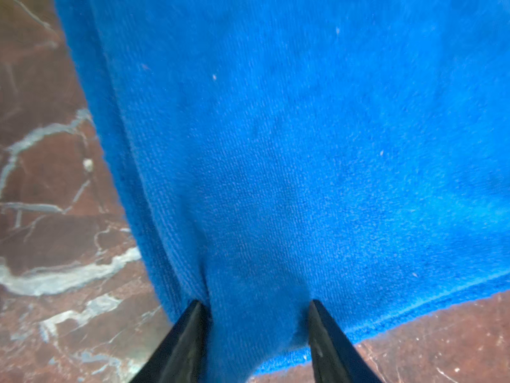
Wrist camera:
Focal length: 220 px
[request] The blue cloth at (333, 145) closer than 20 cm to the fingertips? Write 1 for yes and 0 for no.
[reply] 1
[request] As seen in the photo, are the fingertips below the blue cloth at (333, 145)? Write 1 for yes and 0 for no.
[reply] 1
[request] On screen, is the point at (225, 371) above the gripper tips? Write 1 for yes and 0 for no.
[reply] 0
